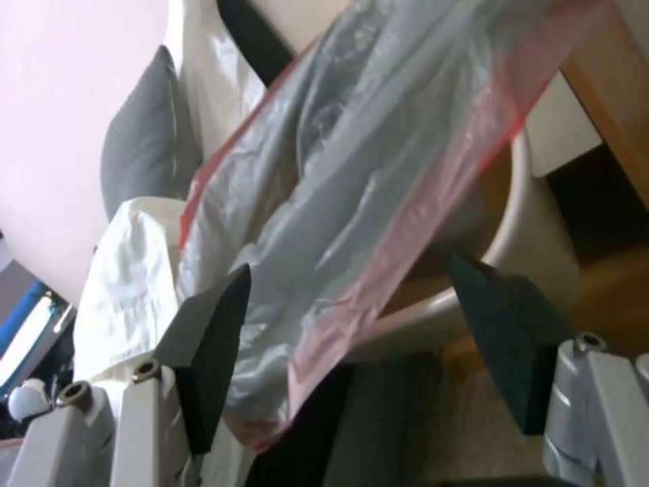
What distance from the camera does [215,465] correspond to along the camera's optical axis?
15.93 inches

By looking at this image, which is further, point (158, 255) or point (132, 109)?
point (132, 109)

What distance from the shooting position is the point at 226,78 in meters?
0.725

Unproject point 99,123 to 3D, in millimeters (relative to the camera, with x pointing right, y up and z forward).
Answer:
(-728, 289, 1043)

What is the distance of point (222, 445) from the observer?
16.33 inches

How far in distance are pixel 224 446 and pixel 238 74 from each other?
1.867 feet

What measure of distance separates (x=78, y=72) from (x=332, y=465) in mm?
1060

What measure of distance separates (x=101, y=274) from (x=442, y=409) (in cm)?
64.2

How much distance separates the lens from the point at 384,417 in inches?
25.74

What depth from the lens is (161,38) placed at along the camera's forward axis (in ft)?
2.657

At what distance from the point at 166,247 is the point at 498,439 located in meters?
0.586

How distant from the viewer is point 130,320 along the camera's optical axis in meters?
0.382

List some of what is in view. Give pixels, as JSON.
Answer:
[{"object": "garbage bag", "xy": [352, 170]}]

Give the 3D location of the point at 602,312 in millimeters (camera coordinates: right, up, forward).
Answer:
(420, -78, 493)

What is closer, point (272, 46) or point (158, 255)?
point (158, 255)

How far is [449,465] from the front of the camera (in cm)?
62.5

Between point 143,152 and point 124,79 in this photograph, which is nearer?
point 143,152

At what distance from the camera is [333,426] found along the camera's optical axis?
22.83 inches
